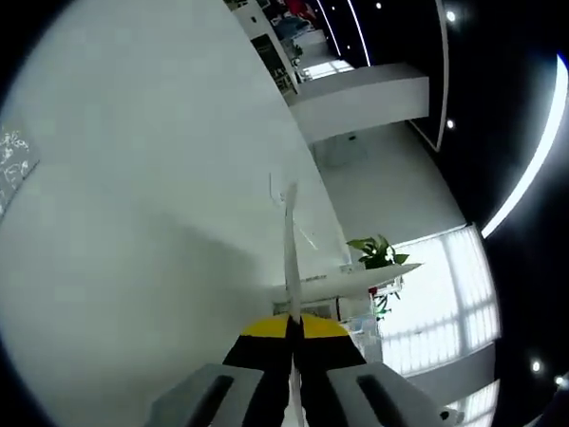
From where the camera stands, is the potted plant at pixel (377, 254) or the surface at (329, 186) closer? The potted plant at pixel (377, 254)
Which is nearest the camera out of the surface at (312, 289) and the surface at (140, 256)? The surface at (140, 256)
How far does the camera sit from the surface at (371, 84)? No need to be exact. 1.9 m
